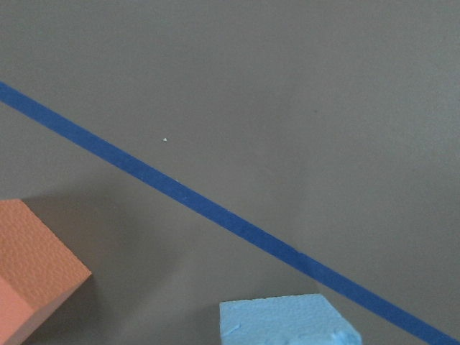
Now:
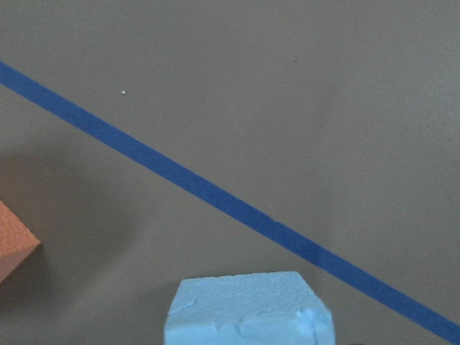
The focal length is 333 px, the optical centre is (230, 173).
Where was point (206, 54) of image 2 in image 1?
[237, 105]
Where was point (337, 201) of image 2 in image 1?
[352, 234]
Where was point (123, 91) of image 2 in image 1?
[164, 139]
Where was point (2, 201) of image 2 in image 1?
[57, 237]
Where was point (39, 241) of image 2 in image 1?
[90, 272]
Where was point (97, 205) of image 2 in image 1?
[142, 239]
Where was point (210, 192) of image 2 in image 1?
[242, 227]
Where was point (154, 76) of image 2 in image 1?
[192, 125]
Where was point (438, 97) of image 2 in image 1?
[439, 142]
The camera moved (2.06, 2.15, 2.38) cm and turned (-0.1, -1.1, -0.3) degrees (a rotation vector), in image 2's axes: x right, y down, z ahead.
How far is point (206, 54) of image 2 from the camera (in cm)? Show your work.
In image 1: (237, 105)
Lens distortion: small
With the camera's turn undone = (237, 105) rotated by (0.1, 1.1, 0.3) degrees = (244, 104)
Parallax in y = 104 - 54 = 50 px
Pixels from centre = 104 - 173 = -69 px
Depth = (focal length * move down - pixels from centre * move ahead) / parallax = (333 * 2.15 - (-69) * 2.38) / 50 = (715.95 - (-164.22)) / 50 = 880.17 / 50 = 17.6 cm
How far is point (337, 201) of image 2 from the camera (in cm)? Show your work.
In image 1: (352, 234)
Lens distortion: small
With the camera's turn undone = (352, 234) rotated by (0.1, 1.1, 0.3) degrees = (359, 234)
Parallax in y = 234 - 201 = 33 px
Pixels from centre = 234 - 173 = 61 px
Depth = (focal length * move down - pixels from centre * move ahead) / parallax = (333 * 2.15 - 61 * 2.38) / 33 = (715.95 - 145.18) / 33 = 570.77 / 33 = 17.3 cm
